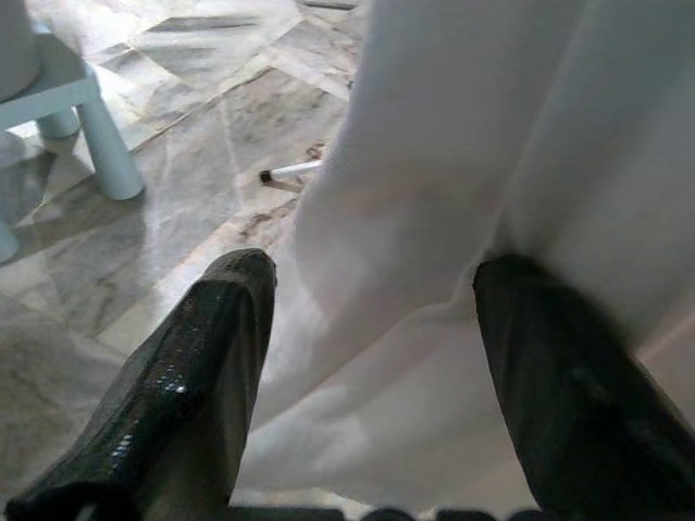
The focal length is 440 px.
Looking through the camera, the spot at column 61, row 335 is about 82.0 centimeters away.
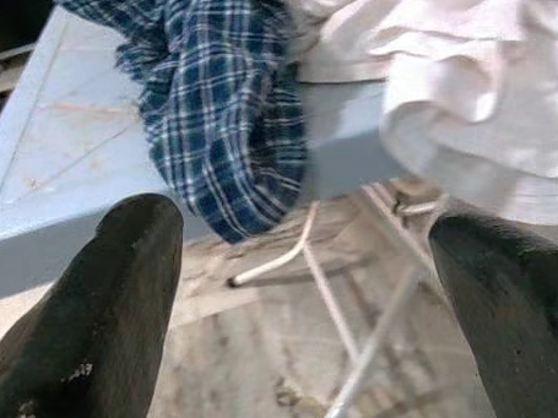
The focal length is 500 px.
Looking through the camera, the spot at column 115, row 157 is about 33.2 centimeters away.
